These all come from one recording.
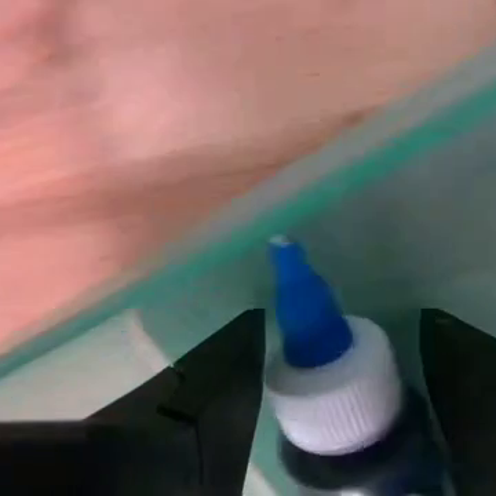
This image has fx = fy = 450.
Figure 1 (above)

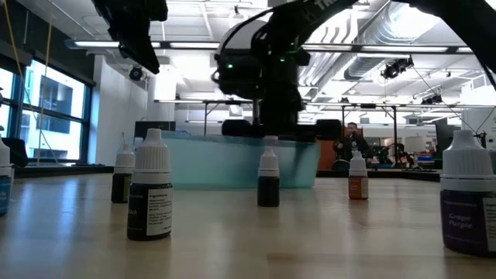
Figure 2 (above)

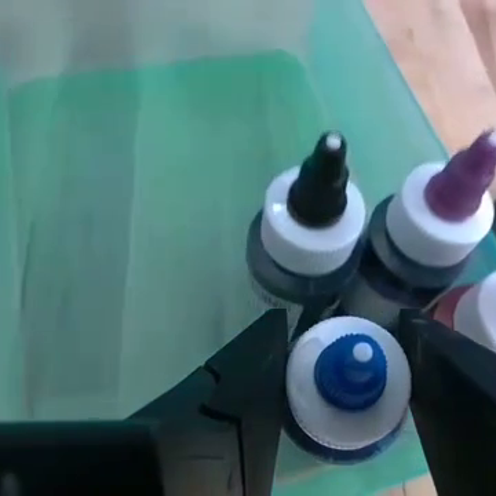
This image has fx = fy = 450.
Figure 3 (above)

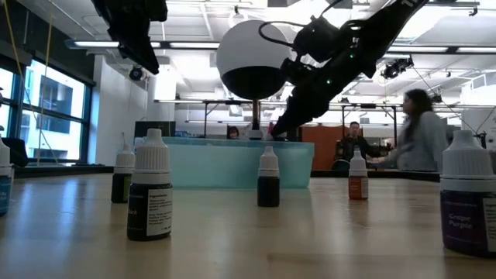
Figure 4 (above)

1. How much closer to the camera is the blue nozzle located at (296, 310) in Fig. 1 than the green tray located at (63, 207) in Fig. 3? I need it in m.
0.118
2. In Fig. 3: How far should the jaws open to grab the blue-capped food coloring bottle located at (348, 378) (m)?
0.024
